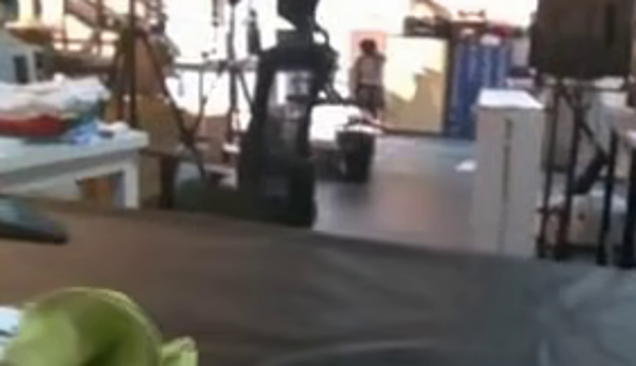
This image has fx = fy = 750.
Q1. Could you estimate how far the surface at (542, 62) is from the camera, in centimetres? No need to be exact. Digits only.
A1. 233

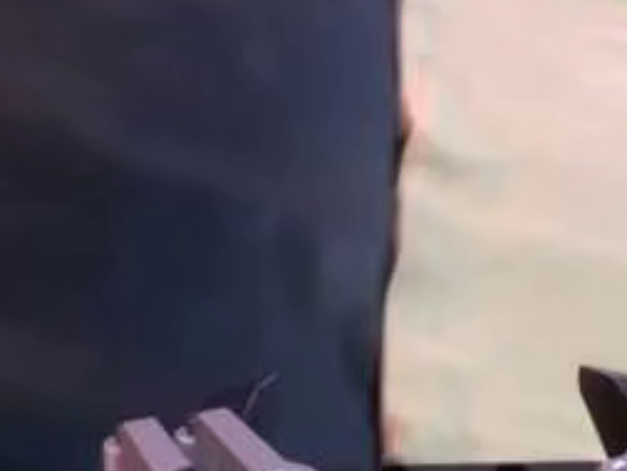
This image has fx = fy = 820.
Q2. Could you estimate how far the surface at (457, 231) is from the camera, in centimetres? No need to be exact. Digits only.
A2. 34

